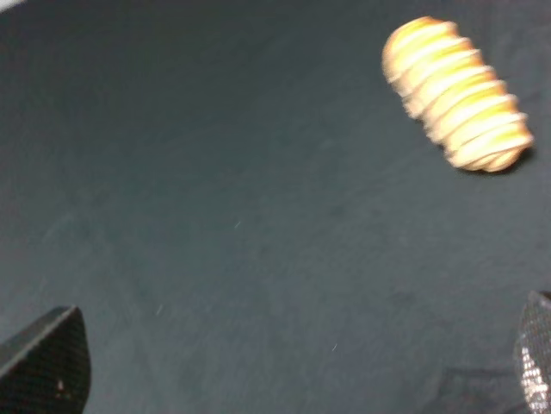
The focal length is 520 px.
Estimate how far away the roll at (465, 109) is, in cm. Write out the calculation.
True size ≈ 14.3 cm
Endpoints: (399, 27), (509, 165)
Apparent size = √((509 − 399)² + (165 − 27)²) = 176 px
Distance = focal length × true size ÷ apparent size = 520 × 14.3 ÷ 176 = 42.2 cm
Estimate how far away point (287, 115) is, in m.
0.467
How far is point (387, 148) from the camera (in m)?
0.447
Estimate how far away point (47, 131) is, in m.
0.480
